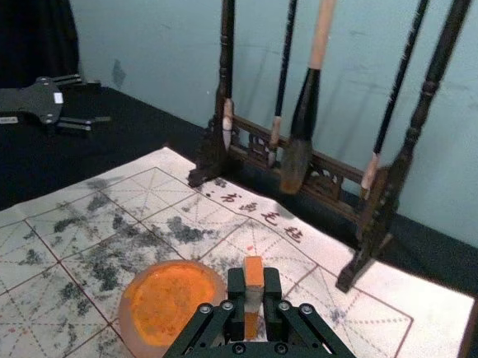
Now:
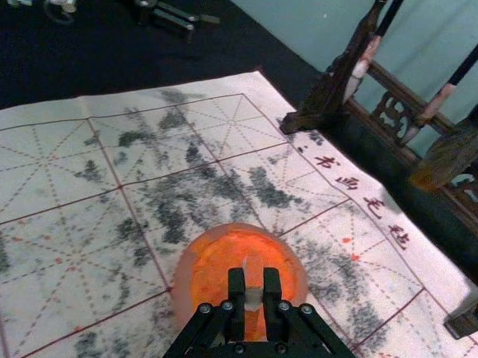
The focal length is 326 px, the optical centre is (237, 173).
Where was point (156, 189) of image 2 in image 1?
[90, 255]
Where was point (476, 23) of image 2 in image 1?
[299, 72]
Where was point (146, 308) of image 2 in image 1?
[92, 343]
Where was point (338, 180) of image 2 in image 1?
[241, 208]
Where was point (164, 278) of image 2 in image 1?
[104, 317]
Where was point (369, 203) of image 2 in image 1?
[266, 217]
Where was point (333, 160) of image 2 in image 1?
[235, 195]
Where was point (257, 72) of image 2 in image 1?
[165, 147]
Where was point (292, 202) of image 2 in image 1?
[205, 234]
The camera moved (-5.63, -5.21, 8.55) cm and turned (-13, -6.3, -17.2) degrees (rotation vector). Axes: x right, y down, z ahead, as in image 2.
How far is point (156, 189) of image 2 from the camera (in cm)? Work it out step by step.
Same point in image 1: (90, 255)
Lens distortion: small
Without the rotation = (90, 255) rotated by (13, 6.3, 17.2) degrees = (127, 140)
Parallax in y = 140 - 189 = -49 px
Pixels from centre = 140 - 173 = -33 px
Depth = (focal length × move down - pixels from centre × move ahead) / parallax = (326 × (-5.21) - (-33) × 8.55) / (-49) = (-1698.46 - (-282.15)) / (-49) = -1416.31 / (-49) = 28.9 cm
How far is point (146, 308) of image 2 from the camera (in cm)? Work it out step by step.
Same point in image 1: (92, 343)
Lens distortion: small
Without the rotation = (92, 343) rotated by (13, 6.3, 17.2) degrees = (113, 215)
Parallax in y = 215 - 308 = -93 px
Pixels from centre = 215 - 173 = 42 px
Depth = (focal length × move down - pixels from centre × move ahead) / parallax = (326 × (-5.21) - 42 × 8.55) / (-93) = (-1698.46 - 359.1) / (-93) = -2057.56 / (-93) = 22.1 cm
